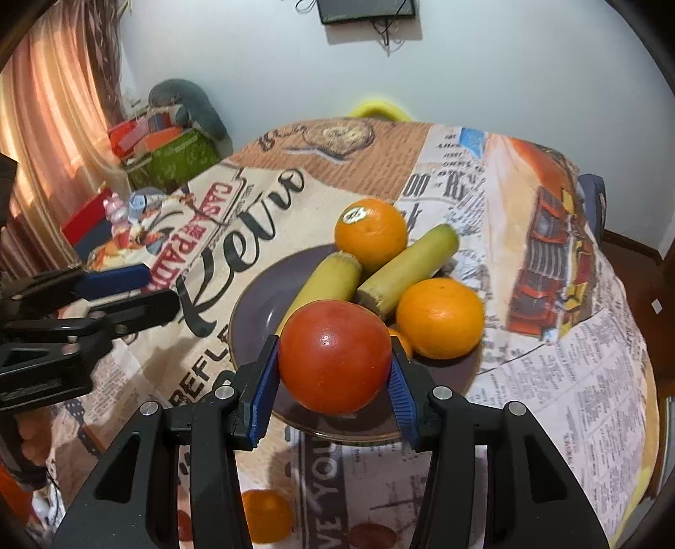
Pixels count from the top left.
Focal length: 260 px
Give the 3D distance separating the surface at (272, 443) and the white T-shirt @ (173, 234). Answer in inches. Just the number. Can't see any white T-shirt
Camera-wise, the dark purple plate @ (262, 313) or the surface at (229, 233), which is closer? dark purple plate @ (262, 313)
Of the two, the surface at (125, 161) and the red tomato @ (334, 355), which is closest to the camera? red tomato @ (334, 355)
